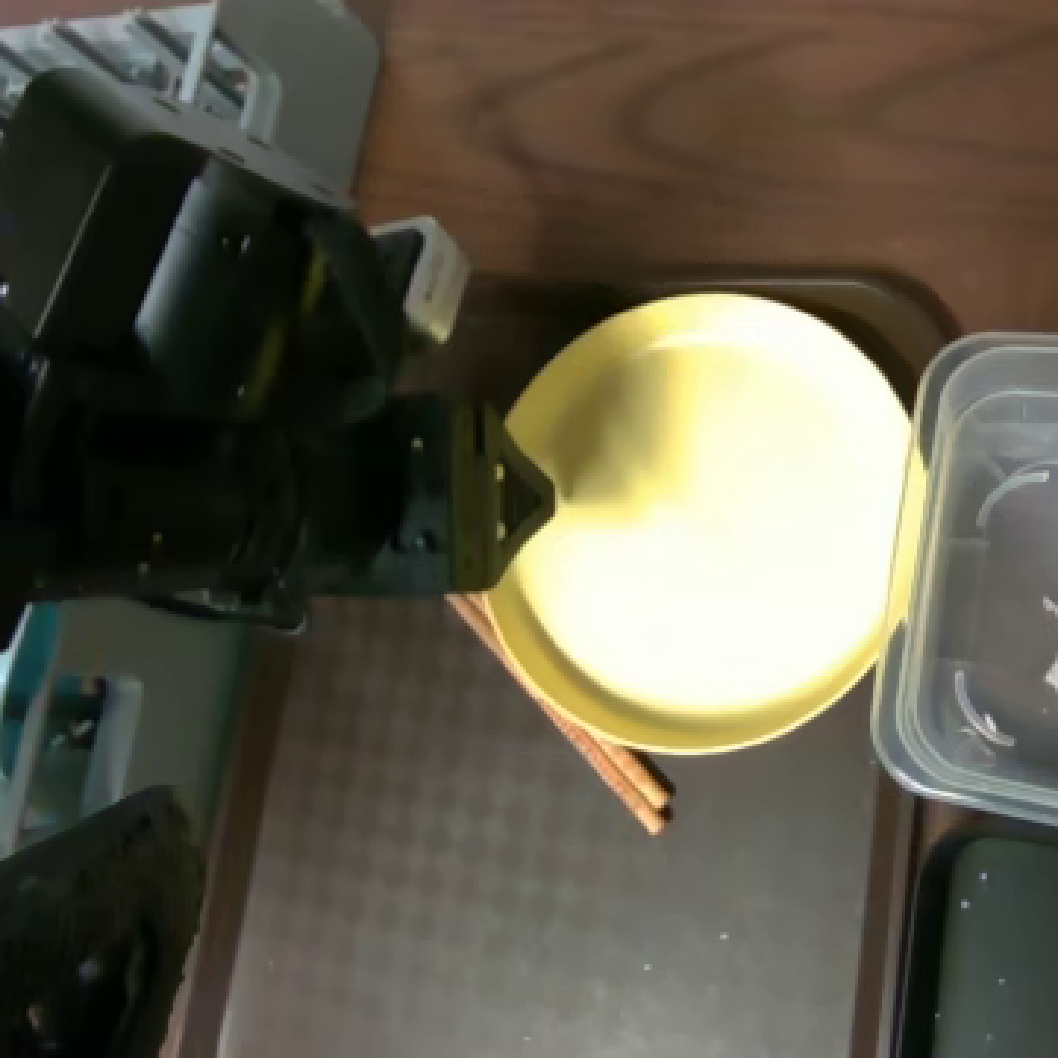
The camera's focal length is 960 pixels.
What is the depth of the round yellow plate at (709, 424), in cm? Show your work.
Real size ≈ 18.8 cm
Edges: (673, 750), (726, 294)
Apparent size = sqrt((726 - 673)^2 + (750 - 294)^2) = 459 px
Depth = focal length * real size / apparent size = 960 * 18.8 / 459 = 39.3 cm
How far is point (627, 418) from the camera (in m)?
0.416
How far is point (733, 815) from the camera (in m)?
0.367
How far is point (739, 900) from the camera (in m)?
0.360
